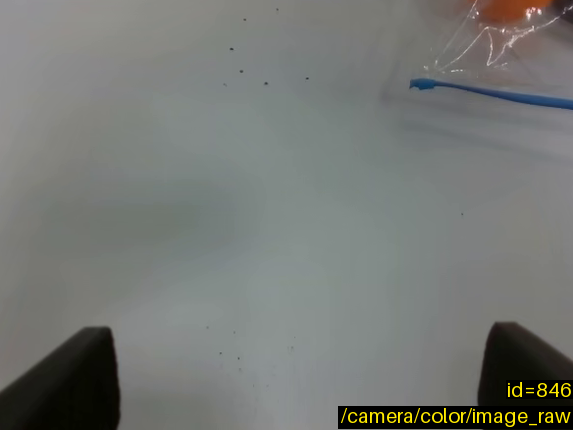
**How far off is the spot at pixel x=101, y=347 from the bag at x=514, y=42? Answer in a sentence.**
The 3D distance between the bag at x=514, y=42 and the spot at pixel x=101, y=347 comes to 47.4 centimetres.

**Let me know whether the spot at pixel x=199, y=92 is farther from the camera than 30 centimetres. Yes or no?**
Yes

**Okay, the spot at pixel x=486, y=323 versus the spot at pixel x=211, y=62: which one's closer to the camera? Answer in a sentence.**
Weighing the spot at pixel x=486, y=323 against the spot at pixel x=211, y=62 for camera distance, the nearer is the spot at pixel x=486, y=323.

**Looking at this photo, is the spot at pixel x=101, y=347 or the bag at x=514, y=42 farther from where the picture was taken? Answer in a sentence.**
In terms of distance to the camera, between the spot at pixel x=101, y=347 and the bag at x=514, y=42 the larger belongs to the bag at x=514, y=42.

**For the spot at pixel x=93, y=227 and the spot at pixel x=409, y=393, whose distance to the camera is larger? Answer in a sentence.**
Looking at the spot at pixel x=93, y=227 and the spot at pixel x=409, y=393, the one further back is the spot at pixel x=93, y=227.

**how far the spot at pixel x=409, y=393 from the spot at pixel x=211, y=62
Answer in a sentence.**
Taking depth into account, the spot at pixel x=409, y=393 and the spot at pixel x=211, y=62 are 31.6 centimetres apart.

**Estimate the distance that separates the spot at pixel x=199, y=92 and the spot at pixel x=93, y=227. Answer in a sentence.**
The actual distance between the spot at pixel x=199, y=92 and the spot at pixel x=93, y=227 is close to 14.8 centimetres.

